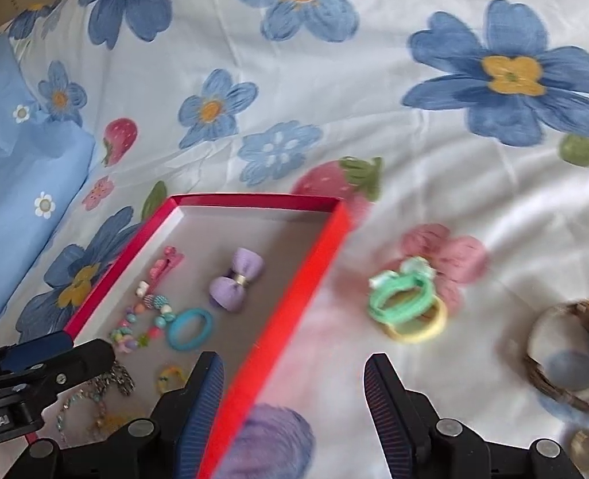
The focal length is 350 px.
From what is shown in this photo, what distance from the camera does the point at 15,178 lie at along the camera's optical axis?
1.758 feet

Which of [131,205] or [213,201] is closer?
[213,201]

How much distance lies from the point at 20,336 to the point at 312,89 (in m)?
0.541

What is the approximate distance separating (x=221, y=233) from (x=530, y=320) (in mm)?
264

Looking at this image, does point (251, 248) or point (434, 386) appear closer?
point (434, 386)

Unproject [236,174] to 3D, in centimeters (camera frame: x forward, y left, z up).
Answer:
(43.9, 7.3, 8.3)

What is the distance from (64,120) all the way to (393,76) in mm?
682

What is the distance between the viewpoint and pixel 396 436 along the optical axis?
0.253 ft

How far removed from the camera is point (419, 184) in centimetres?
28.8

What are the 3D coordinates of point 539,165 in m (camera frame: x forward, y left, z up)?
(0.242, -0.206, 0.067)

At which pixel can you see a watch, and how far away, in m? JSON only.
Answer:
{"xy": [570, 351], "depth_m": 0.148}

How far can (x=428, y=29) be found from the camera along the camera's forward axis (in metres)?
0.381

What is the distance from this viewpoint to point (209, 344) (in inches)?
9.39

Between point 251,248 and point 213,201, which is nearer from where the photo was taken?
point 251,248

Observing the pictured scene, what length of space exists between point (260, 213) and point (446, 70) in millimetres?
303

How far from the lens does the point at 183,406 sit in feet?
0.271

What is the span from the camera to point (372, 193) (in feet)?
1.000

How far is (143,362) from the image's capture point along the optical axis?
250 millimetres
